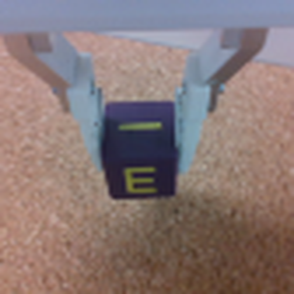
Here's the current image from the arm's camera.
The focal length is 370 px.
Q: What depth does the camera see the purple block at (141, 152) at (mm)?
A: 173
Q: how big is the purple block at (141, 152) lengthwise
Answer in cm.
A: 5.2
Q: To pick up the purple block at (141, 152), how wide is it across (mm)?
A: 33
